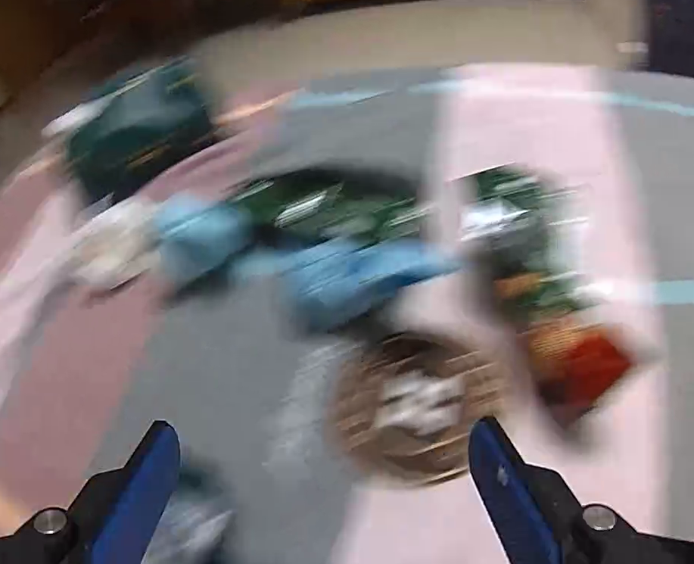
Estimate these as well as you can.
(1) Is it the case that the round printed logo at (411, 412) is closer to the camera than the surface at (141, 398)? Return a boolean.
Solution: True
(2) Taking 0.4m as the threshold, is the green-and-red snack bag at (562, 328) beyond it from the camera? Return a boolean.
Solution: False
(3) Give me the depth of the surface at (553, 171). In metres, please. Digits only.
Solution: 0.294
